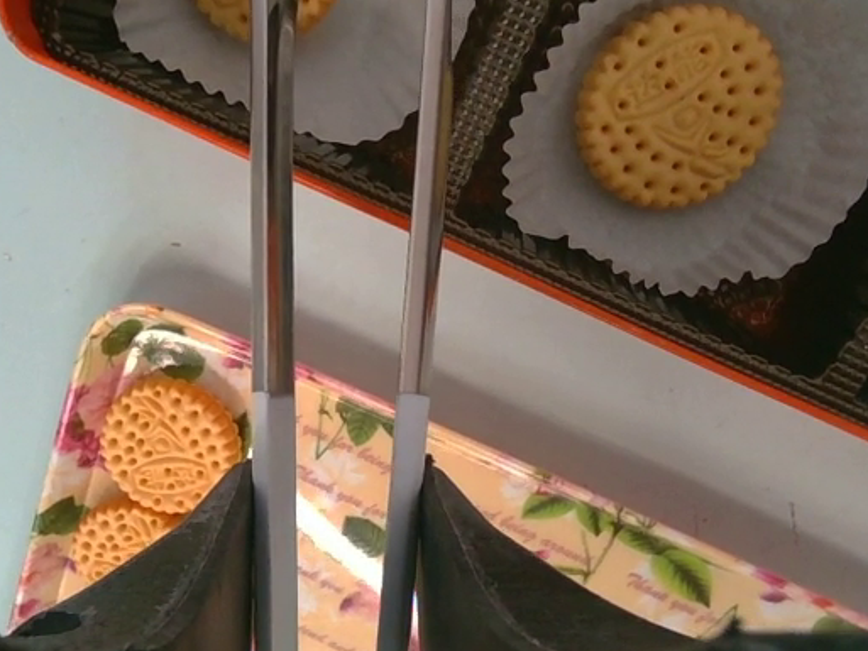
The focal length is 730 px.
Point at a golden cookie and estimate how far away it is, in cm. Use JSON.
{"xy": [675, 112], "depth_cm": 18.0}
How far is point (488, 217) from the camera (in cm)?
17.7
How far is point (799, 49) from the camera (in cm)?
17.3
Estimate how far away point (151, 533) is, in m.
0.256
